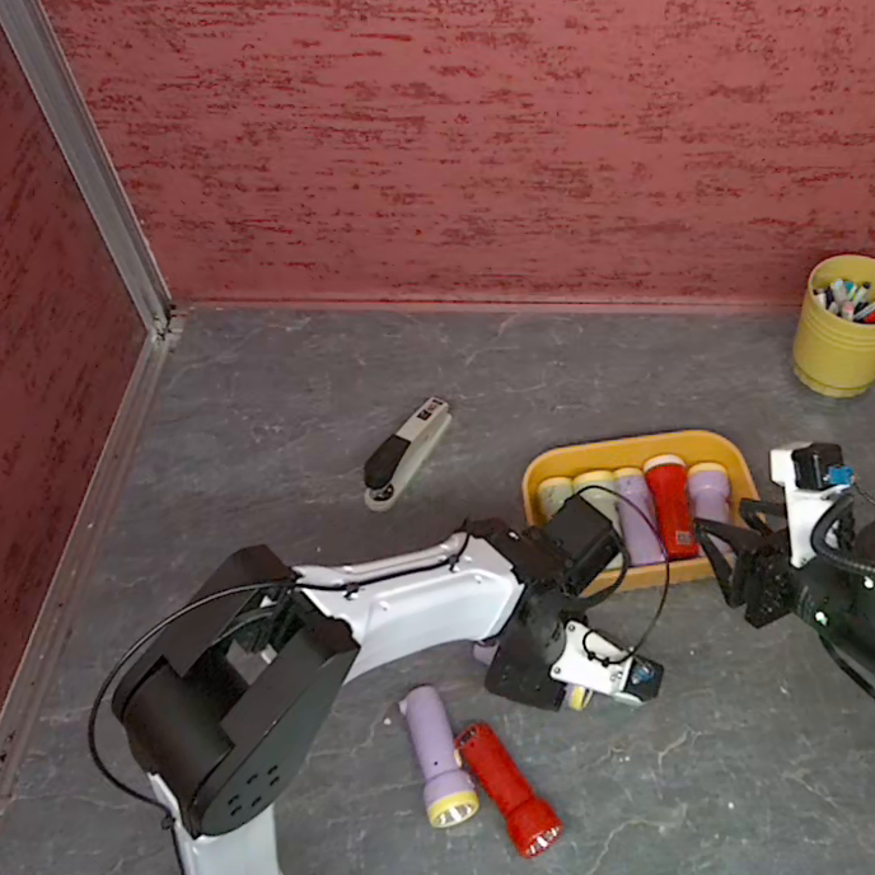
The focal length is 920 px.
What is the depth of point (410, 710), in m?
0.86
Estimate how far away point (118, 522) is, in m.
1.04
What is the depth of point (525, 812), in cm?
80.2
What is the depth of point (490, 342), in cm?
120.6
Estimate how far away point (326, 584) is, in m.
0.53
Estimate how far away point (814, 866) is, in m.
0.81
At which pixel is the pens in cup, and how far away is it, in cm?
(856, 303), 110.2 cm
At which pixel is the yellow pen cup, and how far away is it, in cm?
(850, 327), 103.2 cm
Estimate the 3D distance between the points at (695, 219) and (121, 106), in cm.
68.1
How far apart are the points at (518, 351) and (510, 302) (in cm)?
10.2
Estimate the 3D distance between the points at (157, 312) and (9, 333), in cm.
31.0
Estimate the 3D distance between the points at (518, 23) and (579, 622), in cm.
60.0
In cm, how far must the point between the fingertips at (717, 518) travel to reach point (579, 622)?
15.8
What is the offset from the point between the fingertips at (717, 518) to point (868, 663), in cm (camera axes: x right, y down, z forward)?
8.1, 8.4, -14.9
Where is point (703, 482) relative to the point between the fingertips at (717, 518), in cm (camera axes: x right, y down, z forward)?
2.1, -1.2, 20.9
